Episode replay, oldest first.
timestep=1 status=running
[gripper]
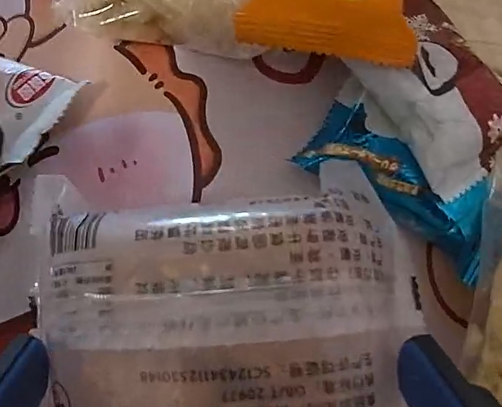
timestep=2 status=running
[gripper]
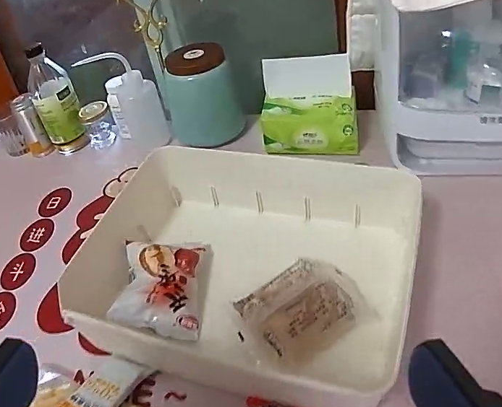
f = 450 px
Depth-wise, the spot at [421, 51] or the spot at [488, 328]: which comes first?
the spot at [488, 328]
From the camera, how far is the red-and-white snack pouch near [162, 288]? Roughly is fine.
42 centimeters
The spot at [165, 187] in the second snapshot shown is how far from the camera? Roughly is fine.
53 centimeters
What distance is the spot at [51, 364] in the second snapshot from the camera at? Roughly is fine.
41 centimeters
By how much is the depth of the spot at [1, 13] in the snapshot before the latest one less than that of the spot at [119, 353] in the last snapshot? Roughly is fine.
21 centimeters
